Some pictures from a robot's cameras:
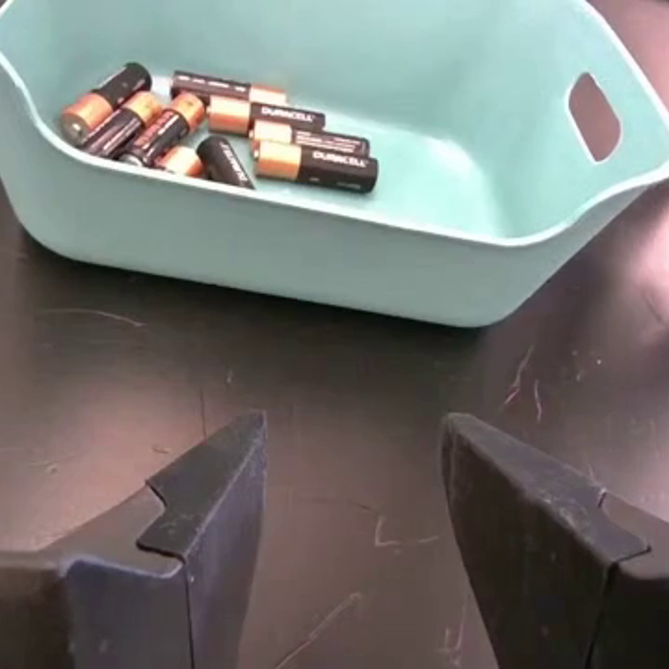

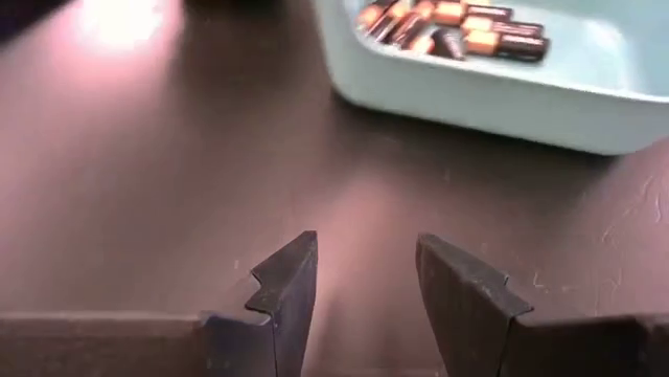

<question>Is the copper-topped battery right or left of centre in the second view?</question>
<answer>right</answer>
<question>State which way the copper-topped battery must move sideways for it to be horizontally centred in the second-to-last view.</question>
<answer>right</answer>
